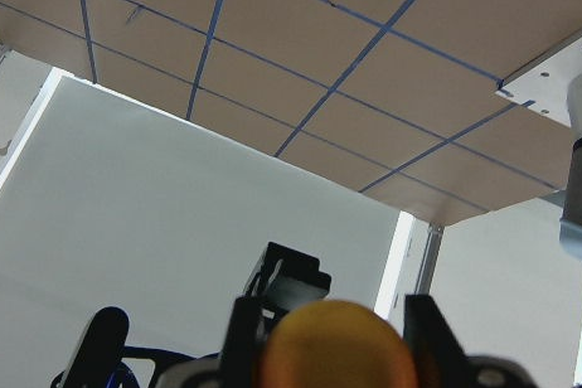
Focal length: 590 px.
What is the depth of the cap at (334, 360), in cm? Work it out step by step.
Real span ≈ 3.5 cm
Edges: (261, 360), (412, 360)
Apparent span = 412 - 261 = 151 px
Depth = focal length · real span / apparent span = 590 · 3.5 / 151 = 13.7 cm
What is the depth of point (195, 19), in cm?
99.6
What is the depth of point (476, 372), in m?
0.114
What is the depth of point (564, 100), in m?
0.835
